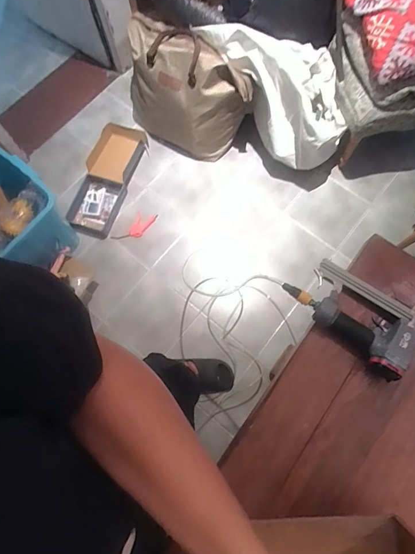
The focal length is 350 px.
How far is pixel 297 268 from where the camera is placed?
152.4 cm

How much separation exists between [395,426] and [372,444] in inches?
2.29

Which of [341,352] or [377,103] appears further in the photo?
[377,103]

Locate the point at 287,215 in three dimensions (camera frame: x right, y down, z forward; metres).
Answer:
(0.371, -0.285, 1.619)

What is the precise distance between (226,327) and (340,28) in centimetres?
129.6

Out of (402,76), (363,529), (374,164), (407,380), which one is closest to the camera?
(363,529)

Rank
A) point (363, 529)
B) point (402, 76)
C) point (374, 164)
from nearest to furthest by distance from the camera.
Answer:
point (363, 529) < point (402, 76) < point (374, 164)

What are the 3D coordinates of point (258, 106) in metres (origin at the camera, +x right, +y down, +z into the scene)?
(0.220, -0.735, 1.497)

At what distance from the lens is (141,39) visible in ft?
4.98

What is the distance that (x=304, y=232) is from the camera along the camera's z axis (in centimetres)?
158.9

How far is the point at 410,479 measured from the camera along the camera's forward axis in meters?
0.64

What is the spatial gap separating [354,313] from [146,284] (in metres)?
1.00

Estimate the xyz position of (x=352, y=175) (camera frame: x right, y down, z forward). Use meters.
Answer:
(0.684, -0.481, 1.639)

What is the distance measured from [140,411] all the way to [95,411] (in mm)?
41

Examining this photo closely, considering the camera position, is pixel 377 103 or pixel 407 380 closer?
pixel 407 380

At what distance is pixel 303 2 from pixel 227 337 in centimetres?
134.7

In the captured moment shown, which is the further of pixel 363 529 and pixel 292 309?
pixel 292 309

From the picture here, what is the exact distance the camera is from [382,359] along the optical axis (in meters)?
0.65

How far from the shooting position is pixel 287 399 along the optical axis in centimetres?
68.2

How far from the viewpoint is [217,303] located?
1505 mm

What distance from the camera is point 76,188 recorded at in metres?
1.64

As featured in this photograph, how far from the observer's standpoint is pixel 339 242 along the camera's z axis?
61.31 inches

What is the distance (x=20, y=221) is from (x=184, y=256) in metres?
0.66
